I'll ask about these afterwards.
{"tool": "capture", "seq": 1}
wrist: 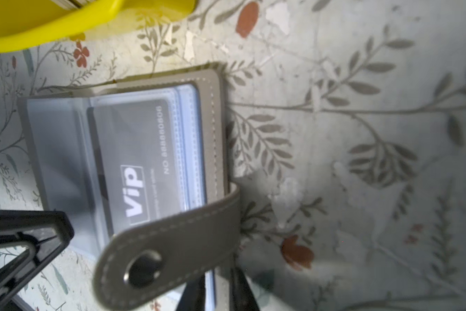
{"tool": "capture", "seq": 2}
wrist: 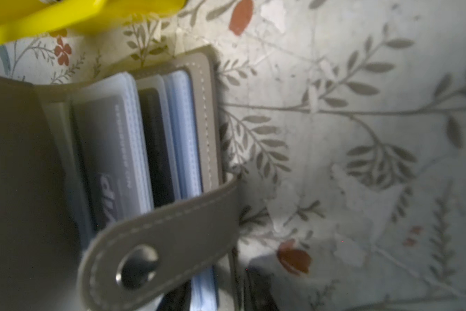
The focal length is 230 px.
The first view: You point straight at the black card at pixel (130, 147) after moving 0.039 m left and 0.039 m up.
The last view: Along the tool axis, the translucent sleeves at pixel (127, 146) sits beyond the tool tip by 0.021 m.
